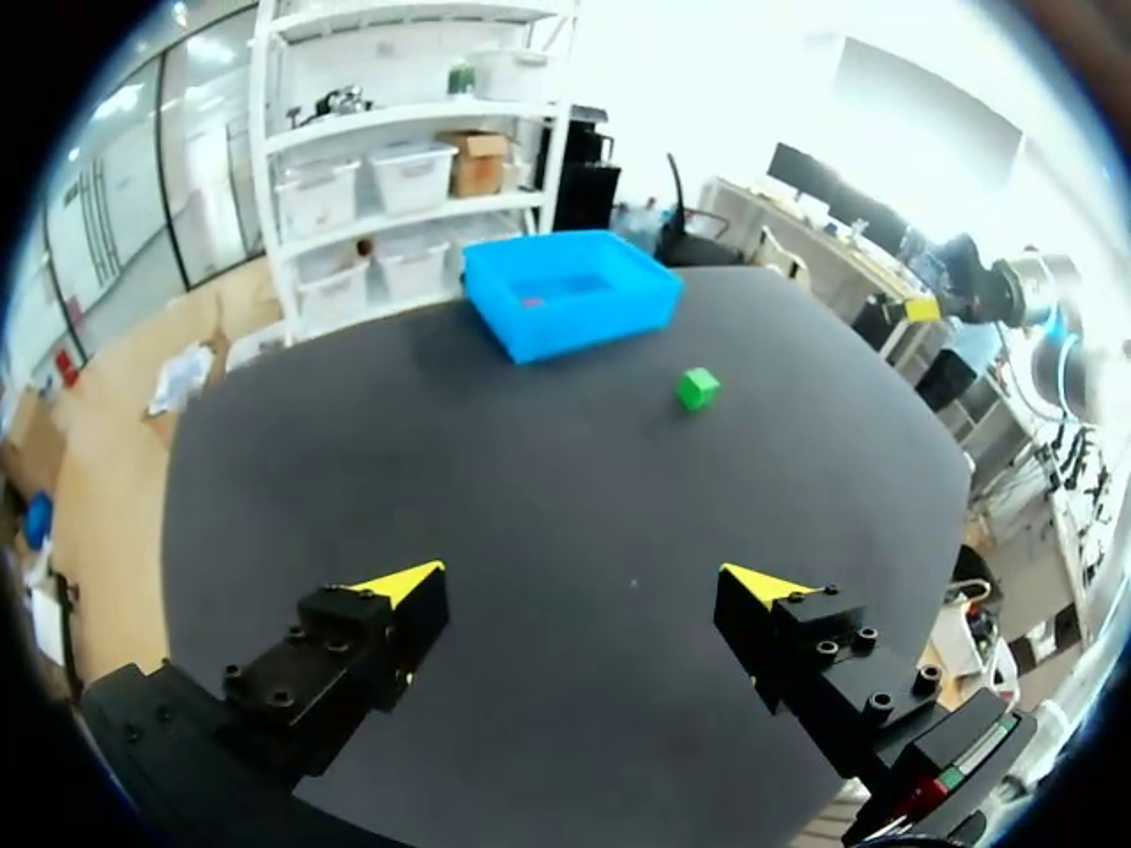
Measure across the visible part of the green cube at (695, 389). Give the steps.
Physical size ≈ 4.8 cm
Edge pixels: (686, 409), (706, 369)
Size in pixels = sqrt((706 - 686)^2 + (409 - 369)^2) = 45 px
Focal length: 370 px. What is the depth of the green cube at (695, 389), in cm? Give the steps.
Distance from the camera = focal length * physical size / size in pixels = 370 * 4.8 / 45 = 39.5 cm
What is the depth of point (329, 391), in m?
0.316
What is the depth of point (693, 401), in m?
0.379
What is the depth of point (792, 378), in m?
0.471
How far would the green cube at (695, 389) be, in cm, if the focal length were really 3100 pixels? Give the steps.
Distance from the camera = focal length * physical size / size in pixels = 3100 * 4.8 / 45 = 330.7 cm
